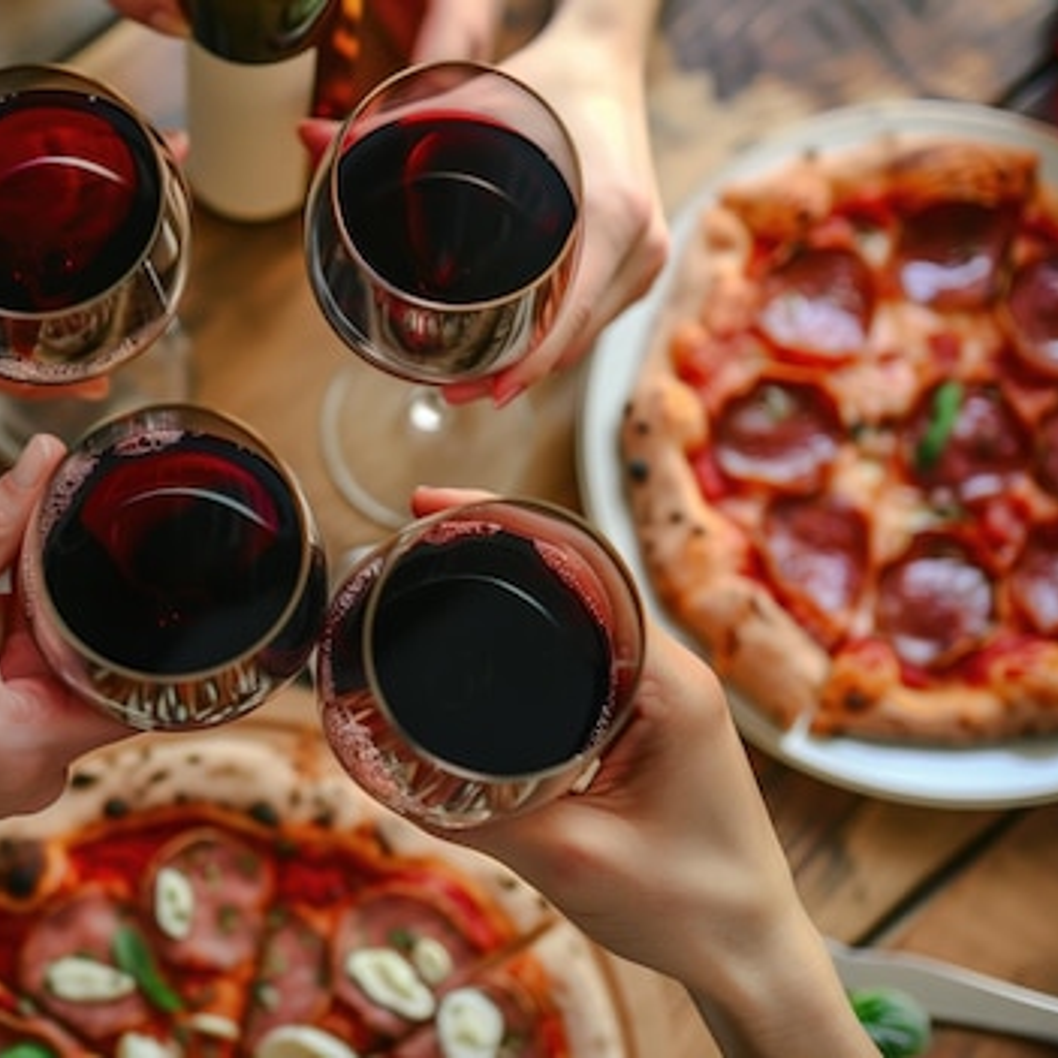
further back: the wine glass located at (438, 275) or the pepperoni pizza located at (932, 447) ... the pepperoni pizza
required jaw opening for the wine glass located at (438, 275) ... 0.089 m
